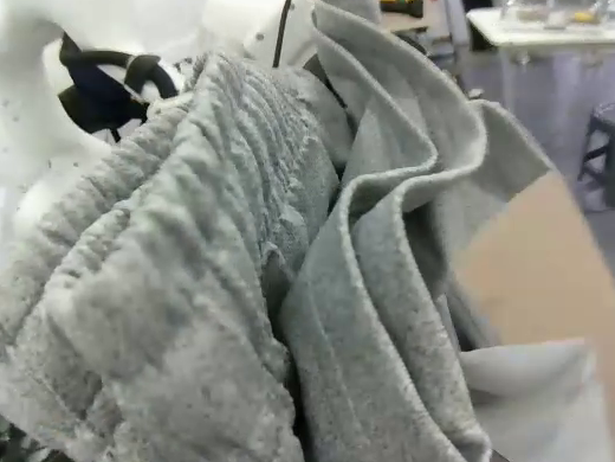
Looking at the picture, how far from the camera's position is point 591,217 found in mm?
1704

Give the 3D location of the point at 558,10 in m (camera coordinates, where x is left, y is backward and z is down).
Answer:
(-1.049, -1.374, -0.890)

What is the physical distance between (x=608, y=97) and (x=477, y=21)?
1682 millimetres

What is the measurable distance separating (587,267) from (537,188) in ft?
0.662

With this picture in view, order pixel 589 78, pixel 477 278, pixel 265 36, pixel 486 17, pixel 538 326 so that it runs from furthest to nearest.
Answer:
pixel 589 78
pixel 486 17
pixel 477 278
pixel 538 326
pixel 265 36

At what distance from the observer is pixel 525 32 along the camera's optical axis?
137.6 centimetres

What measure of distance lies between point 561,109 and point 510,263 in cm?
256.8

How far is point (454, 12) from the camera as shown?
3.609m

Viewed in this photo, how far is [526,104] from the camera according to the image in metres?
2.647

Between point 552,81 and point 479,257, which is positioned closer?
point 479,257

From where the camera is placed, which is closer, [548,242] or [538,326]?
[538,326]

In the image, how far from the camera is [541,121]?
2.434m

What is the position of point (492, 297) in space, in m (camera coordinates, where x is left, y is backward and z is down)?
(-0.244, -0.524, 0.088)

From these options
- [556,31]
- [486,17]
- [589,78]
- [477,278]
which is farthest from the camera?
[589,78]

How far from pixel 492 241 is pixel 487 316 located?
0.146 metres

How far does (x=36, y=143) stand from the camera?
0.639m

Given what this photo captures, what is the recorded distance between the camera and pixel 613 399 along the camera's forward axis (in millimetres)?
354

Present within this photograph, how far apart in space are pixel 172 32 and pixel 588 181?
97.06 inches

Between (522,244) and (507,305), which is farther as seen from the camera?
(522,244)

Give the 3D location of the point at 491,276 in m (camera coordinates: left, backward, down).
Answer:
(-0.254, -0.552, 0.063)

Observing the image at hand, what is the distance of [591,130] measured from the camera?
170.8 cm

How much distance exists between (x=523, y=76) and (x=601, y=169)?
5.218 ft

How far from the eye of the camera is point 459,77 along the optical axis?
3.338 meters
